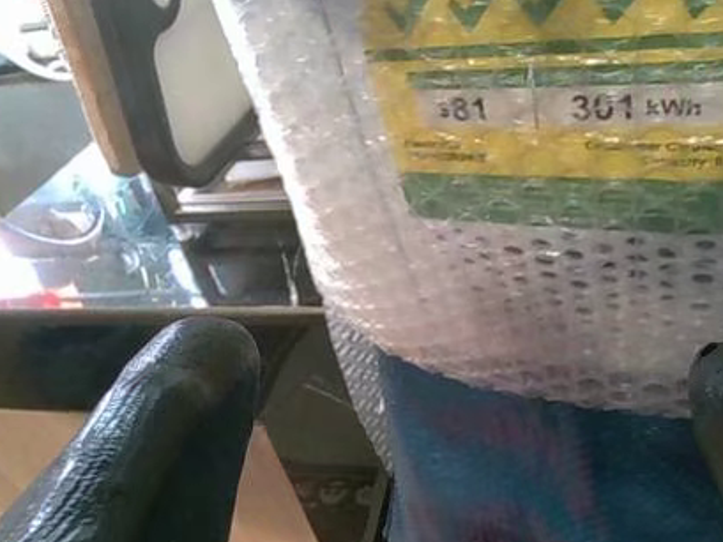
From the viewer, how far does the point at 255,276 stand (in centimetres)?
43.0

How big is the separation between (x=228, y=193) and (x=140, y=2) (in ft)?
0.56

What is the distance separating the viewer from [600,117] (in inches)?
5.46

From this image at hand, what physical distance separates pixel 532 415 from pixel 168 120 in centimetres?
22.1

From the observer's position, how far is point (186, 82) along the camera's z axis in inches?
13.92

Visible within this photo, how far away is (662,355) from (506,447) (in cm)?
8.4

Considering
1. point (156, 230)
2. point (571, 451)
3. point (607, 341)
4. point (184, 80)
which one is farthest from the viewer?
point (156, 230)

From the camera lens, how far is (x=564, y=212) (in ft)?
0.52

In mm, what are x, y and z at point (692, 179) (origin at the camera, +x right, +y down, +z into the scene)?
(66, -18, 139)

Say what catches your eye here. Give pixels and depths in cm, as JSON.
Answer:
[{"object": "yellow energy label", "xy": [586, 32], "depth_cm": 12.8}]

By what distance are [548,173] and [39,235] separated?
0.48 meters

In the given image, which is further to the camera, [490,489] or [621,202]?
[490,489]

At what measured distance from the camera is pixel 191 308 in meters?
0.42

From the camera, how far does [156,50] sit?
0.33m

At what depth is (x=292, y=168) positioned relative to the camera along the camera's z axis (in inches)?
7.77

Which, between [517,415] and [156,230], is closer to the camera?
[517,415]

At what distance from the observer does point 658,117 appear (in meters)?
0.13

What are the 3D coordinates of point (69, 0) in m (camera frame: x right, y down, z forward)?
(-0.131, -0.122, 0.337)
